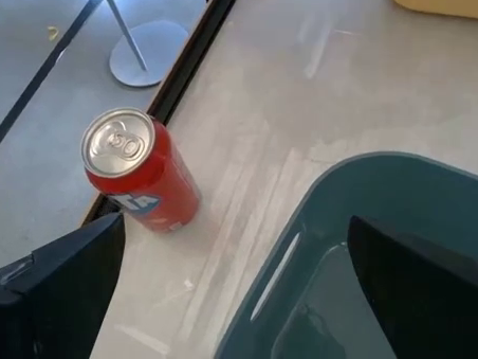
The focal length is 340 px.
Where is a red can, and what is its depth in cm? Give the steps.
Location: (134, 167)
Endpoints: (102, 191), (178, 151)
Apparent span = √((178 - 102)² + (191 - 151)²) = 86 px
True span ≈ 6.1 cm
Depth = focal length × true span / apparent span = 340 × 6.1 / 86 = 24.1 cm
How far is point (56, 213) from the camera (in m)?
1.447
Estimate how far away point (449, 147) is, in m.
0.308
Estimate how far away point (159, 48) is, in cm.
169.3
